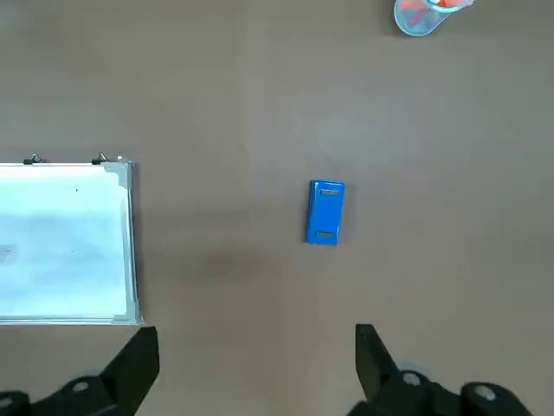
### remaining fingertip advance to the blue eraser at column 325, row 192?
41 cm

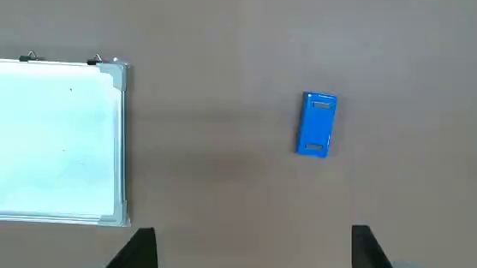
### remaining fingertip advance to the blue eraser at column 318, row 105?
41 cm

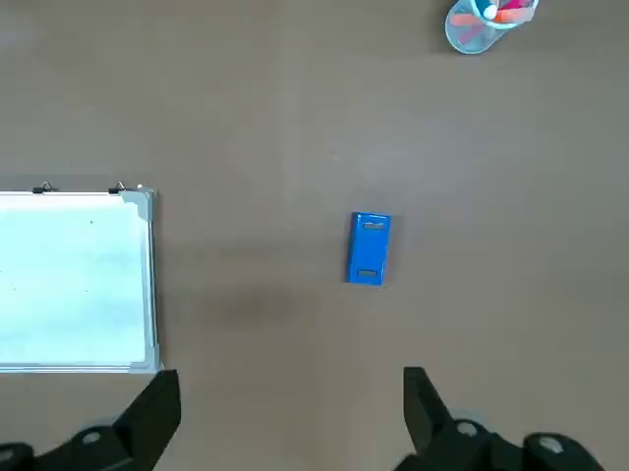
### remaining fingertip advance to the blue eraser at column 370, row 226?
42 cm

